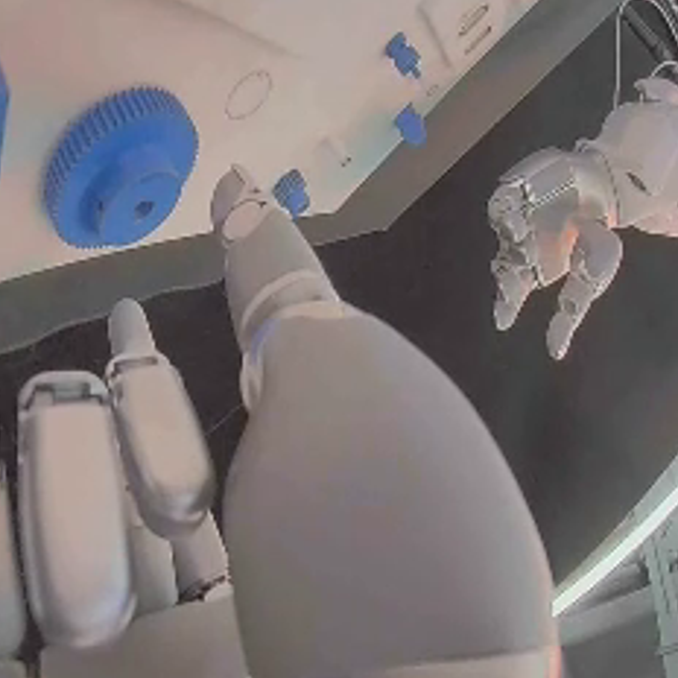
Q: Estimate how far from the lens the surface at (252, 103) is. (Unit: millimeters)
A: 169mm.
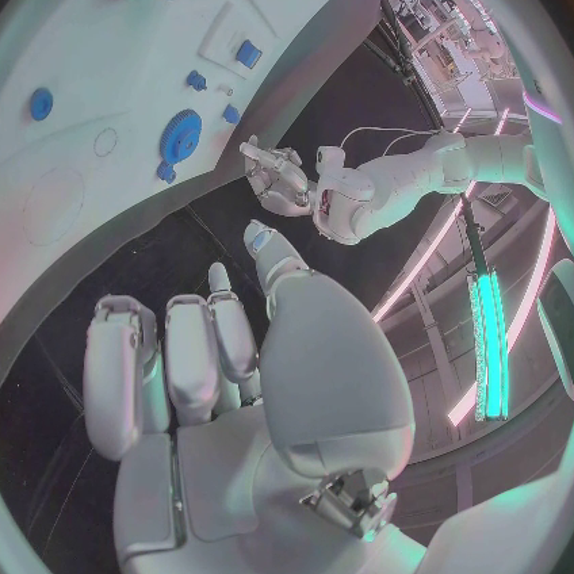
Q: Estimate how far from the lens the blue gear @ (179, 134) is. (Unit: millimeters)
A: 162mm.
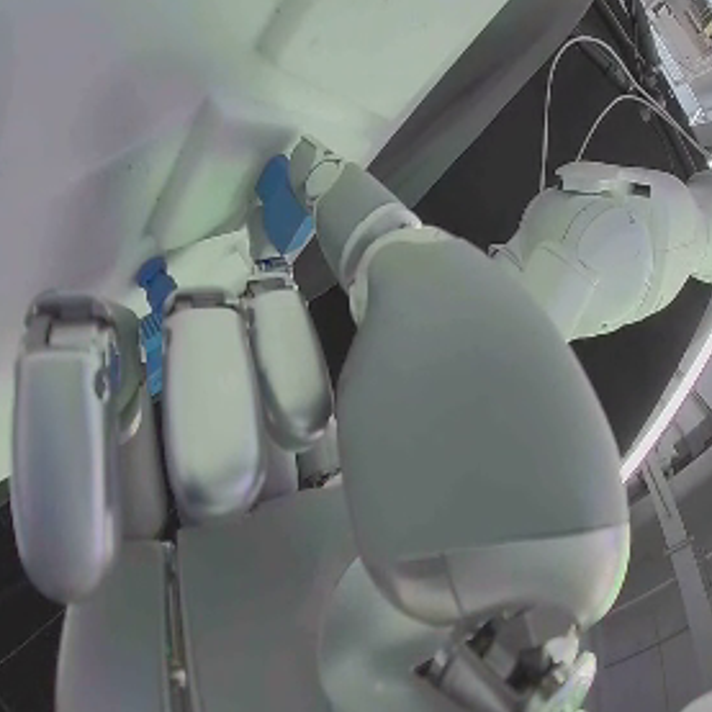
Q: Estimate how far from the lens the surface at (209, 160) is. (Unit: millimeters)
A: 97mm.
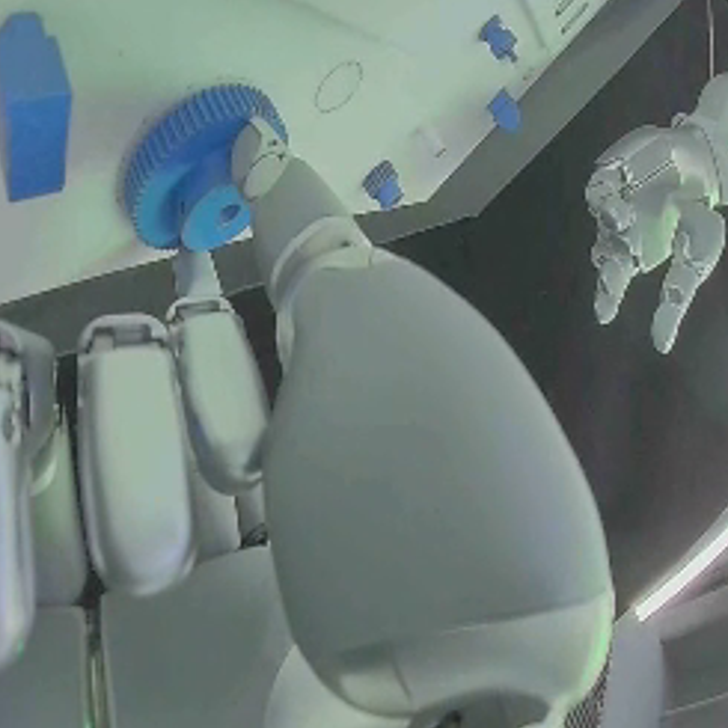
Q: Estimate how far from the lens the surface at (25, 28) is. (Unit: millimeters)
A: 47mm.
